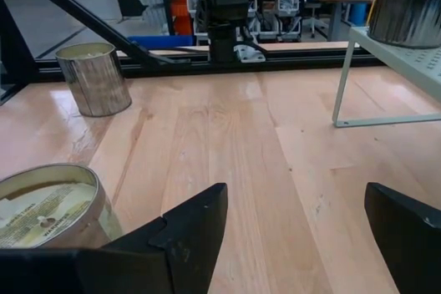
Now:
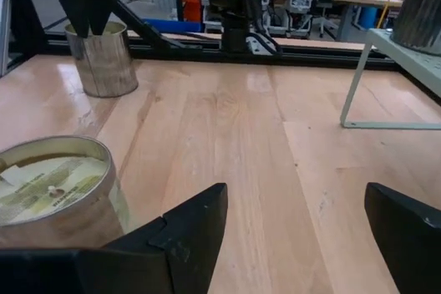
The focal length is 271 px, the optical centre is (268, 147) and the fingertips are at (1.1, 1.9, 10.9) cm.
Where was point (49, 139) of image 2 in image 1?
[37, 169]
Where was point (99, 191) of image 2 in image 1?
[88, 217]
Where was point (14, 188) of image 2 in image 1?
[5, 221]
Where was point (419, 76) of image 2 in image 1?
[400, 70]
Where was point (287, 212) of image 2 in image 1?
[284, 219]
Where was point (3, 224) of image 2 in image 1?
out of view
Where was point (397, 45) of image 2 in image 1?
[376, 41]
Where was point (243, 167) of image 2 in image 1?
[237, 177]
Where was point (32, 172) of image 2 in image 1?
[23, 203]
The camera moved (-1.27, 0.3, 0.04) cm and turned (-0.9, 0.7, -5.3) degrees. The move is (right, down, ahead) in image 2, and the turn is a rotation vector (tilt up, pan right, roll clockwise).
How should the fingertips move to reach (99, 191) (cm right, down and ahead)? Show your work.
Match in image 1: (88, 217)
Lens distortion: small
Corrected for the turn = (88, 217) rotated by (0.9, -0.7, 5.3) degrees = (78, 196)
Shift in x = 78 - 99 = -21 px
Pixels from centre = 78 - 268 = -190 px
Depth = (focal length × move right - pixels from centre × move ahead) / shift = (271 × (-1.27) - (-190) × 0.04) / (-21) = (-344.17 - (-7.6)) / (-21) = -336.57 / (-21) = 16.0 cm
Right of the camera ≈ -10.1 cm
Down from the camera ≈ 2.7 cm
Offset = (right, down, depth) - fingertips = (-10.1, 2.7, 16.0) - (1.1, 1.9, 10.9) = (-11.2, 0.8, 5.1) cm
Between the fingers? no
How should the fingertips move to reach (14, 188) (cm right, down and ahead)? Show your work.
Match in image 1: (5, 221)
Lens distortion: small
Corrected for the turn = (5, 221) rotated by (0.9, -0.7, 5.3) degrees = (-6, 192)
Shift in x = -6 - 14 = -20 px
Pixels from centre = -6 - 268 = -274 px
Depth = (focal length × move right - pixels from centre × move ahead) / shift = (271 × (-1.27) - (-274) × 0.04) / (-20) = (-344.17 - (-10.96)) / (-20) = -333.21 / (-20) = 16.7 cm
Right of the camera ≈ -15.8 cm
Down from the camera ≈ 2.6 cm
Offset = (right, down, depth) - fingertips = (-15.8, 2.6, 16.7) - (1.1, 1.9, 10.9) = (-16.9, 0.7, 5.8) cm
Between the fingers? no
